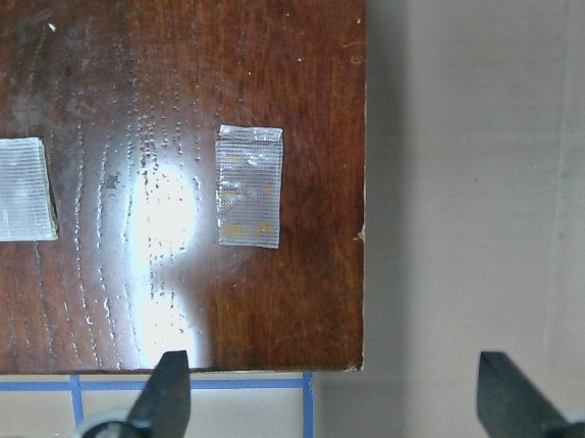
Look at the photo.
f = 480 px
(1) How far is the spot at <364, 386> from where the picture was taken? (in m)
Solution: Roughly 0.457 m
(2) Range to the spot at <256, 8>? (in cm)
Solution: Roughly 21.2 cm
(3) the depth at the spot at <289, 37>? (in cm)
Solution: Roughly 21.4 cm
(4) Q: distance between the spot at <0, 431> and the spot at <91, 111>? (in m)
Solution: Roughly 0.411 m
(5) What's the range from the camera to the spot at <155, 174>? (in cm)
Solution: Roughly 22.9 cm
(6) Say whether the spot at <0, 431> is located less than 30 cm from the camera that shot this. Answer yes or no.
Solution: No
